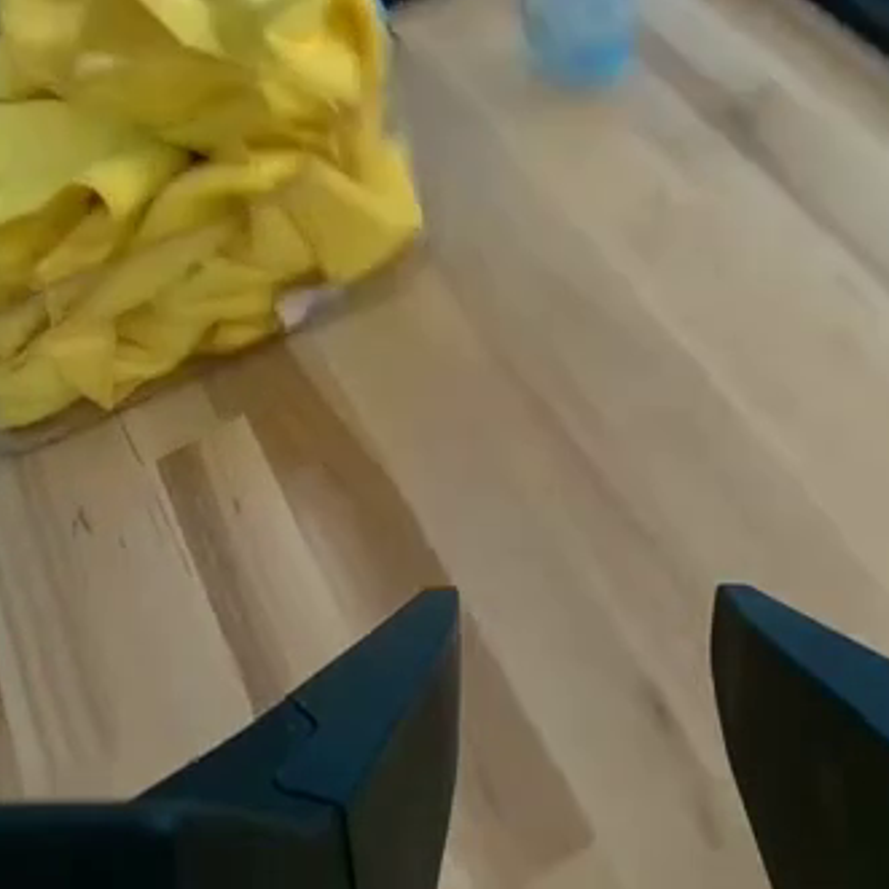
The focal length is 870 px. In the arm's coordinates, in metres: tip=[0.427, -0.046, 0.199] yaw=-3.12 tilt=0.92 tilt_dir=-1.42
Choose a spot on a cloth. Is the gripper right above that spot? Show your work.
Cloth: pixel (151, 173)
Going straight down, the gripper lands at: (653, 856)
Error right in the image ≈ -0.175 m
Error up in the image ≈ 0.240 m
Image right, in the arm's axes = (cos(yaw), sin(yaw)) = (cos(-3.12), sin(-3.12)) = (-1.000, -0.022)
Image up, in the arm's axes = (-sin(yaw), cos(yaw)) = (0.022, -1.000)
Move = error right · image right + error up · image up = -0.175 · (-1.000, -0.022) + 0.240 · (0.022, -1.000) = (0.180, -0.236) m
New position = tip + move = (0.427, -0.046) + (0.180, -0.236) = (0.607, -0.282) m
Length of the move = √(0.180² + (-0.236)²) = 0.297 m
Lined up (within 0.02 m)? 0.297 ≥ 0.02, so no
